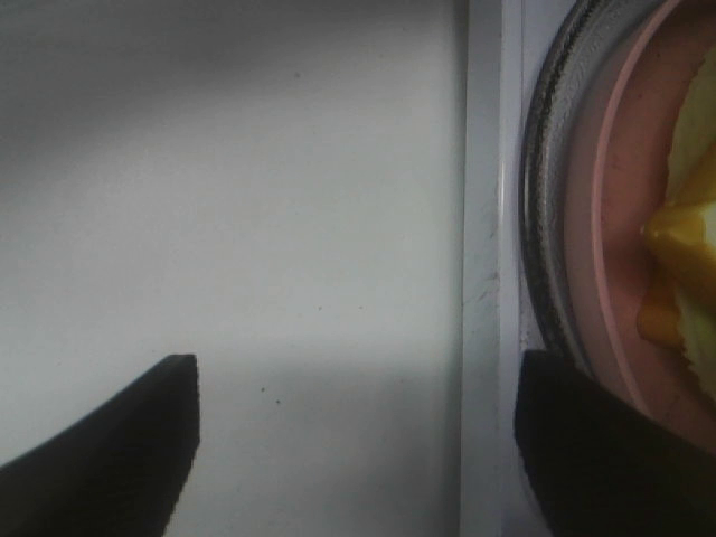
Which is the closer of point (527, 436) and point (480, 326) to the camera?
point (527, 436)

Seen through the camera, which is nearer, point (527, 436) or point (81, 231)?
point (527, 436)

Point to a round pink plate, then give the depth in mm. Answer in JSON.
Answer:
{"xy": [609, 223], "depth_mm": 204}

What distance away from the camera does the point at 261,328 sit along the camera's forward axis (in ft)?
0.743

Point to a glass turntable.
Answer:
(548,200)

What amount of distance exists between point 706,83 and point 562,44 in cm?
5.1

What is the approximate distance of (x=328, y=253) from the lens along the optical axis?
9.30 inches

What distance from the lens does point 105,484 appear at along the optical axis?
0.078 meters

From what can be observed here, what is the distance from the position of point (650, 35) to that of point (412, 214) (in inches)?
4.31

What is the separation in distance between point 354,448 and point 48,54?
196 mm

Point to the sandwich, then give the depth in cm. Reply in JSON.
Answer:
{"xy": [685, 241], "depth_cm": 16.0}

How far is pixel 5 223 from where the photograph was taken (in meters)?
0.206

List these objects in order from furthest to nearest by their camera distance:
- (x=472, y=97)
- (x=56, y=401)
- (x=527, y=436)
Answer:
(x=472, y=97) → (x=56, y=401) → (x=527, y=436)

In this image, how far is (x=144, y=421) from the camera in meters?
0.091

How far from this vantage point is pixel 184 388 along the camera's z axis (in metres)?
0.108

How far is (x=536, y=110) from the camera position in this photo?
0.208 m

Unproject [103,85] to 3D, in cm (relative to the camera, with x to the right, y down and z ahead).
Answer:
(-9.9, -6.3, 21.9)

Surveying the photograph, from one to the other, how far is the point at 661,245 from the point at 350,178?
0.122m

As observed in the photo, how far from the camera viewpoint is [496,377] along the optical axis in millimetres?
203

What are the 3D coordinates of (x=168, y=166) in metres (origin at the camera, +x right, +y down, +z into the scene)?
(-0.075, -0.032, 0.222)
